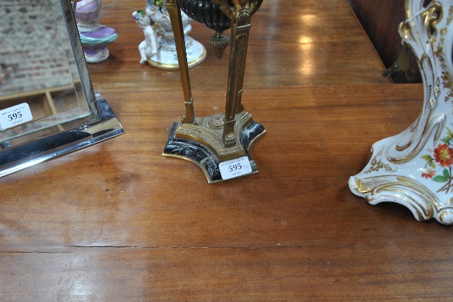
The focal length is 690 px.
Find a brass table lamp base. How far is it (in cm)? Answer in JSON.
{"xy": [213, 147], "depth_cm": 104.8}
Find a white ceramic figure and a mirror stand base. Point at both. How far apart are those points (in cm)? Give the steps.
White ceramic figure: at (148, 36), depth: about 130.3 cm
Mirror stand base: at (26, 152), depth: about 107.8 cm
Offset across the image: about 30.8 cm
Depth offset = 130.3 - 107.8 = 22.5 cm
Distance = sqrt(offset across the image^2 + depth offset^2) = sqrt(30.8^2 + 22.5^2) = 38.1 cm
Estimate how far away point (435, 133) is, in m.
0.92
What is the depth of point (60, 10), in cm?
100.5
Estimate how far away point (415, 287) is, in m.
0.89
